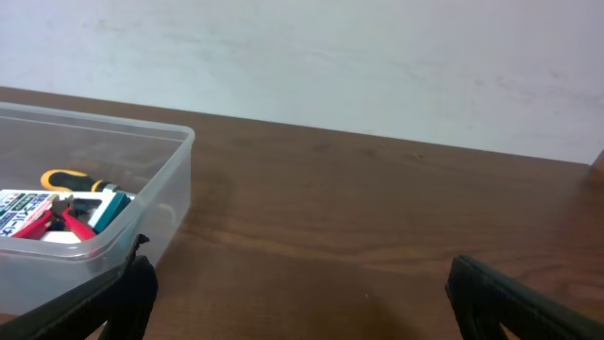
> What forward advance puts the fingertips level with the box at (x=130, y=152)?
A. 25 centimeters B. 12 centimeters C. 6 centimeters
A
> For alignment with the black-and-yellow screwdriver, is a rightward move of the end effector required?
A. Yes B. No
B
> How far left or right of the fingertips is the box?
A. right by 19 centimeters B. left by 19 centimeters
B
> Along the direction of approach, how far does the black-and-yellow screwdriver lie ahead of the tips?
A. 38 centimeters B. 14 centimeters C. 9 centimeters D. 23 centimeters
D
